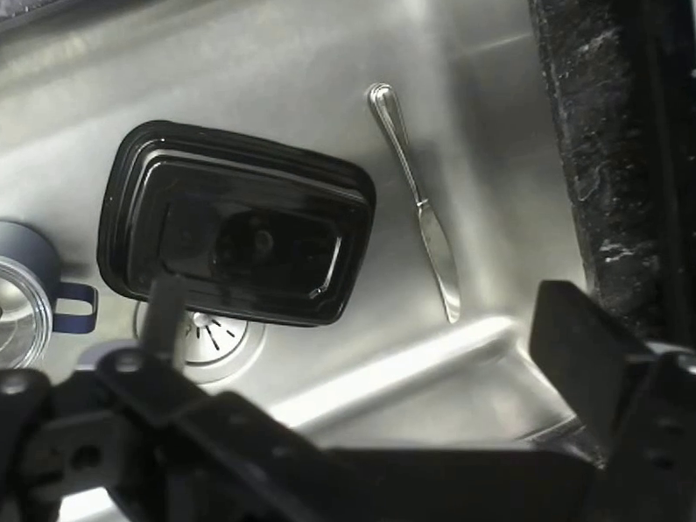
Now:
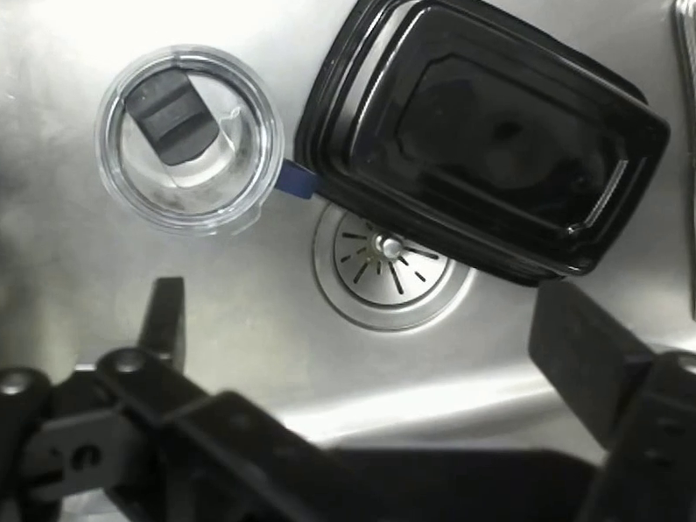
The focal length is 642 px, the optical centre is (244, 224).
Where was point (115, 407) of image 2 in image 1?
on the gripper
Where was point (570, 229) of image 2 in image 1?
[311, 295]
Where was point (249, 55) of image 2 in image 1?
[41, 210]
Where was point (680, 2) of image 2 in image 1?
[373, 94]
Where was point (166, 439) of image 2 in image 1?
on the gripper
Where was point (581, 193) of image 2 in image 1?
[313, 267]
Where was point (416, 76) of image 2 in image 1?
[163, 212]
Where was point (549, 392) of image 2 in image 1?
[349, 399]
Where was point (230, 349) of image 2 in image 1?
hidden
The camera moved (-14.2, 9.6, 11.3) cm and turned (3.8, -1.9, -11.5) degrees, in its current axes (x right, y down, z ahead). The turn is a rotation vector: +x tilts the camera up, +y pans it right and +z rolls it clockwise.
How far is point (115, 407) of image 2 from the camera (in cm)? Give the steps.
In image 1: it moves with the camera, so can't triangulate
Depth by eye ~ 10.8 cm
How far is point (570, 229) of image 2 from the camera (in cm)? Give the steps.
In image 1: (311, 295)
Lens distortion: small
Corrected for the turn = (311, 295) rotated by (-3.8, 1.9, 11.5) degrees = (313, 353)
Disparity in x = 313 - 570 = -257 px
Pixels from centre = 313 - 244 = 69 px
Depth = (focal length * move right - pixels from centre * move ahead) / disparity = (642 * (-14.2) - 69 * 11.3) / (-257) = (-9116.4 - 779.7) / (-257) = -9896.1 / (-257) = 38.5 cm
